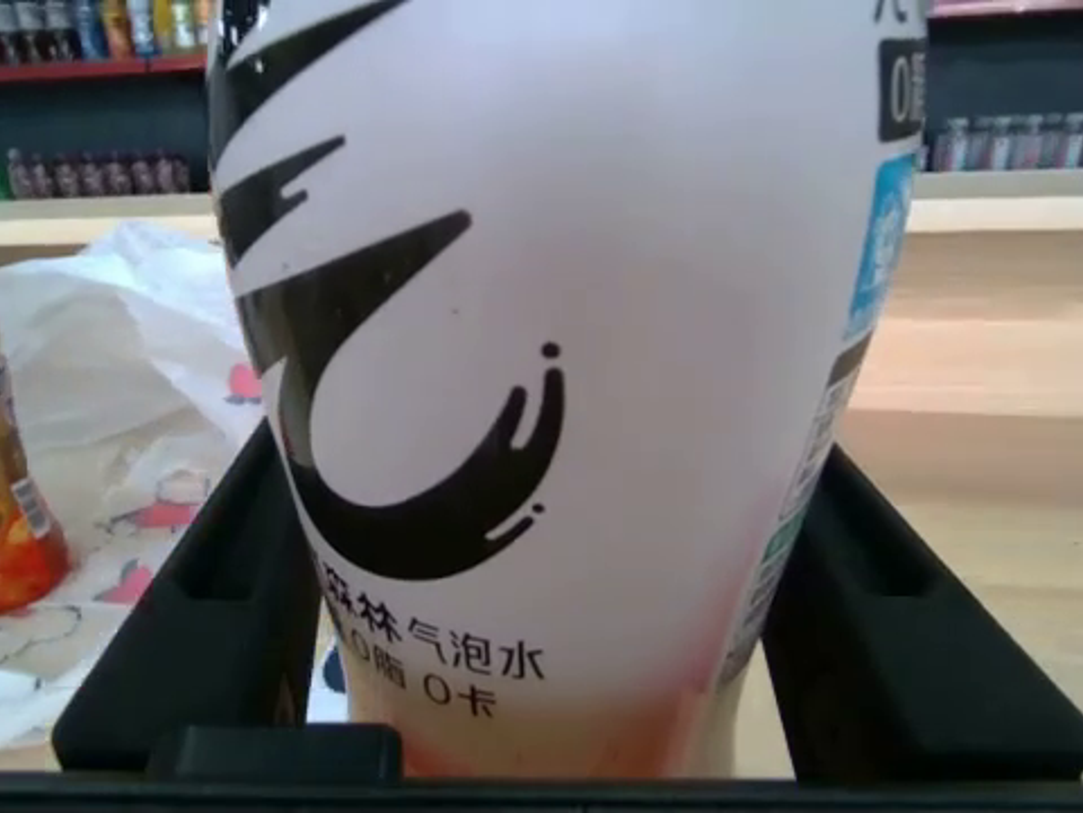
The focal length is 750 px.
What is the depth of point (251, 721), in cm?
7.1
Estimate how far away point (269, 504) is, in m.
0.10
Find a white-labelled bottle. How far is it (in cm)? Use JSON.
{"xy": [524, 387], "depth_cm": 6.1}
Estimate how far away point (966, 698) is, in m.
0.07
